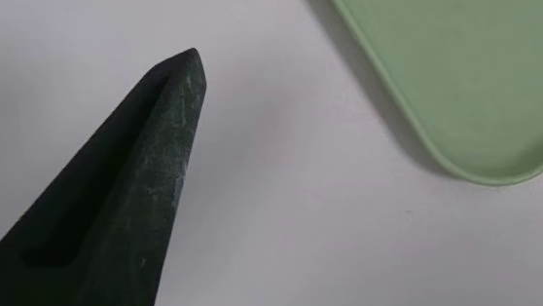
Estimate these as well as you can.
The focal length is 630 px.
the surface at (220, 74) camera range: 23.9 centimetres
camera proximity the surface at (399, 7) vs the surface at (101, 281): the surface at (101, 281)
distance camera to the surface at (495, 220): 24.4 centimetres
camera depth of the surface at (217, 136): 24.2 centimetres
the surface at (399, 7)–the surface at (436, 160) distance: 6.1 centimetres
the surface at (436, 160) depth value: 24.2 centimetres
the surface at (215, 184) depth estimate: 24.3 centimetres
